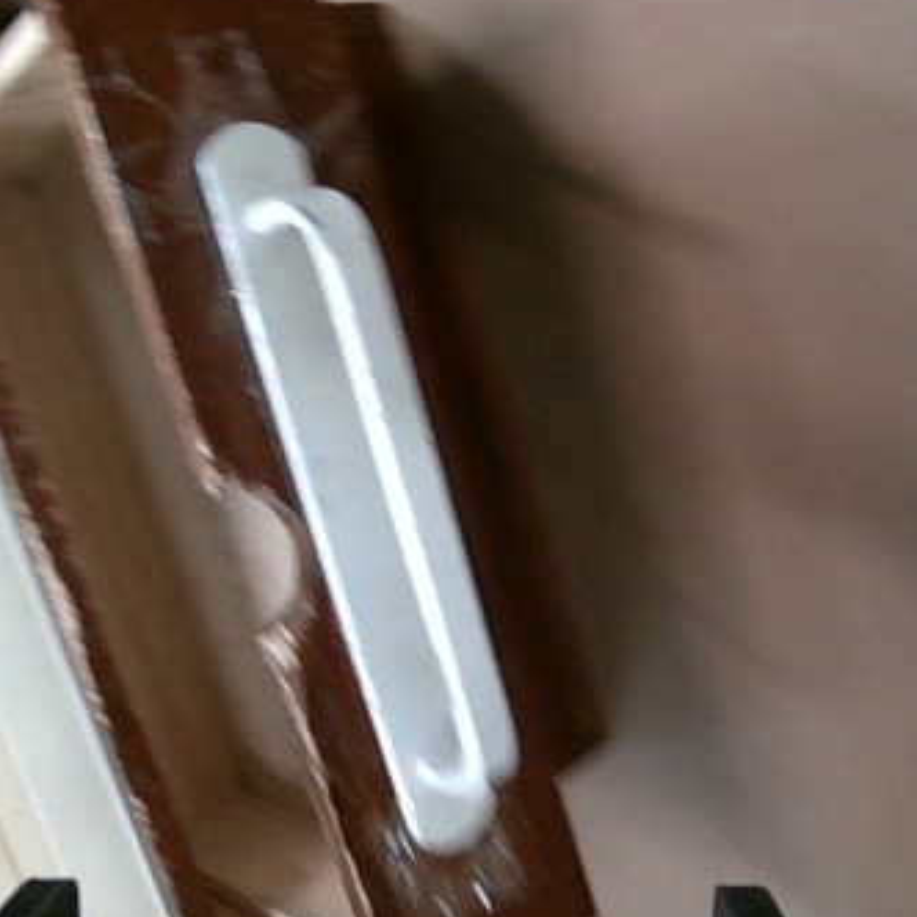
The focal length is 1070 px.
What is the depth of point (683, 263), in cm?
37.9
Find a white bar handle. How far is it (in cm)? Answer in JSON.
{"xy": [365, 556], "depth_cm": 29.1}
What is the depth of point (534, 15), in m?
0.389
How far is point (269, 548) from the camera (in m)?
0.292
